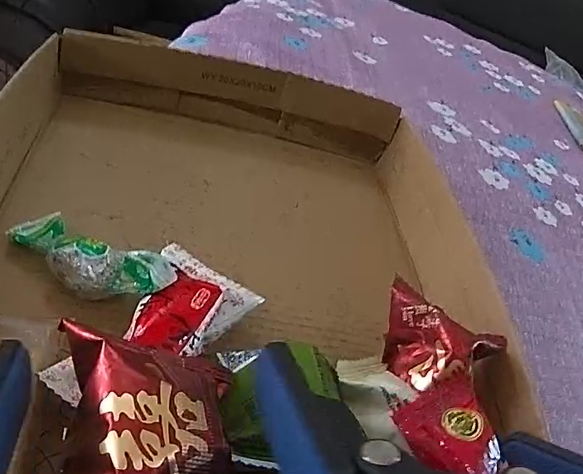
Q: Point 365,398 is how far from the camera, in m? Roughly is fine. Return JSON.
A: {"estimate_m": 0.14}
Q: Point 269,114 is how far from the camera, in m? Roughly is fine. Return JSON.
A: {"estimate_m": 0.28}
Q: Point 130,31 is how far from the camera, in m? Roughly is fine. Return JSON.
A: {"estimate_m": 1.26}
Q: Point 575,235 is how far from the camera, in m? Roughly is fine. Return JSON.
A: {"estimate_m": 0.34}
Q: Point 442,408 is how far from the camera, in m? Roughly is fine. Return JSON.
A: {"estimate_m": 0.14}
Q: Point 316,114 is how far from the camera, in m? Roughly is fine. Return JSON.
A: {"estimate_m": 0.28}
